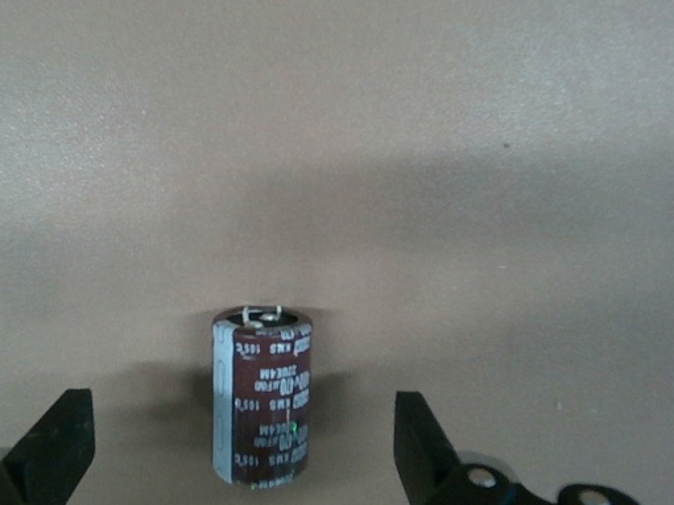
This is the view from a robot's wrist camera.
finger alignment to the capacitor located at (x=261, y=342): 1 centimetre right and 3 centimetres up
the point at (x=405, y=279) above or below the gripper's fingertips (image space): above
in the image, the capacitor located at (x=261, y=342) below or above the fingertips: above
